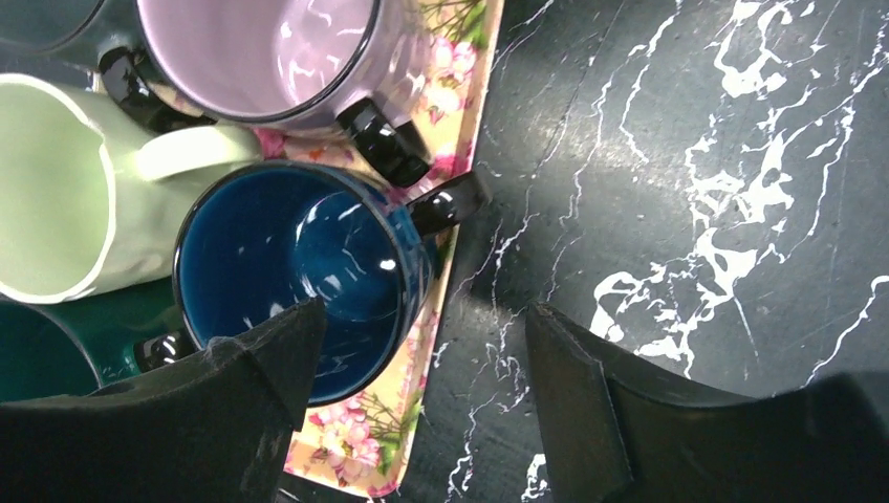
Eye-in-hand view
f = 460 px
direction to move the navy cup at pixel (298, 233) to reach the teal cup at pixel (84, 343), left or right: left
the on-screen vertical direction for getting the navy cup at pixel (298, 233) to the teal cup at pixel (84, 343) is down
